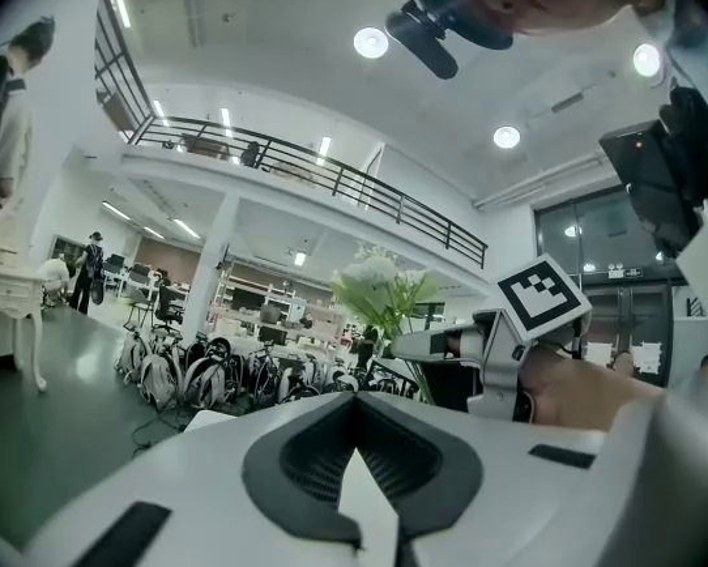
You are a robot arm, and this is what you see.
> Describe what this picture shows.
A wide-angle view from a gripper shows its dark jaws in front of white and green flowers, with a square black-and-white marker nearby and a large two-level workspace behind.
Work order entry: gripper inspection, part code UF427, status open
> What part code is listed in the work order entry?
UF427
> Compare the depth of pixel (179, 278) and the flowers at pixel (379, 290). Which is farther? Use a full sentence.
In this photo, of pixel (179, 278) and the flowers at pixel (379, 290), the more distant one is pixel (179, 278).
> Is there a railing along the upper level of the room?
Yes, a dark railing
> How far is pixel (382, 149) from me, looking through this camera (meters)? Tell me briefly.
The camera's distance to pixel (382, 149) comes out to 3.86 metres.
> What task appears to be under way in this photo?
Handling or arranging flowers
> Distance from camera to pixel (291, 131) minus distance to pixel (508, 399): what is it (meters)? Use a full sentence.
Pixel (291, 131) sits deeper in the scene than pixel (508, 399), by 4.46 metres.
